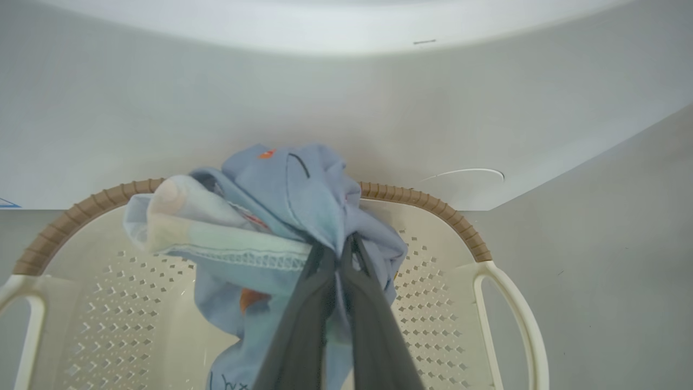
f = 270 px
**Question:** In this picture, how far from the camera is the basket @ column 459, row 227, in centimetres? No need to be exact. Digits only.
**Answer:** 20

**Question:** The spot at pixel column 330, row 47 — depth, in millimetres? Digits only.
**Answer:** 118

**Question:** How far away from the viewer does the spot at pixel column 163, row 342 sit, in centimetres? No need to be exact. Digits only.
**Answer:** 24

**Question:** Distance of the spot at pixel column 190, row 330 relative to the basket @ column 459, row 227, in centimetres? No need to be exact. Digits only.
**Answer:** 26

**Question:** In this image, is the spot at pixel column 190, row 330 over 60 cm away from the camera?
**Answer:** No.

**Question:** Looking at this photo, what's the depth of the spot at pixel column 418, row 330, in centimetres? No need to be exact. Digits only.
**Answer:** 25

